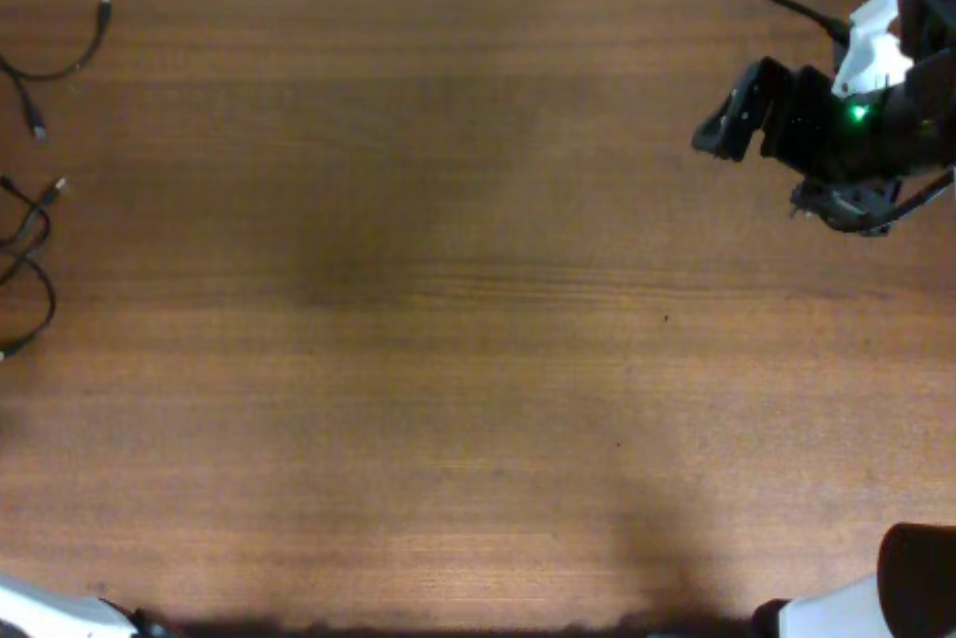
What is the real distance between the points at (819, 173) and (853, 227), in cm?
6.8
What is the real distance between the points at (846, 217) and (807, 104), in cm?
8.6
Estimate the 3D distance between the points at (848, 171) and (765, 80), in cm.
8.1
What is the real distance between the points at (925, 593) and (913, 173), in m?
0.240
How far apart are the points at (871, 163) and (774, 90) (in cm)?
8.4
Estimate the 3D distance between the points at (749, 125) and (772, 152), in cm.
2.9
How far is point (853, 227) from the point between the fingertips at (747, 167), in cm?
9.1
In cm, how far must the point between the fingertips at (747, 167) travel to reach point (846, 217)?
9.2
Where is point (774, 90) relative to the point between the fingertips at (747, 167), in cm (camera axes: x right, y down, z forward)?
-1.2, -4.2, -8.4
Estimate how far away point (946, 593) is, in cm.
43.8
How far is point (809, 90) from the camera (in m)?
0.604
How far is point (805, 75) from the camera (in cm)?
60.4
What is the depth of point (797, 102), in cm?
60.0
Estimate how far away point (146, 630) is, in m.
0.698
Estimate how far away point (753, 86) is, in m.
0.615
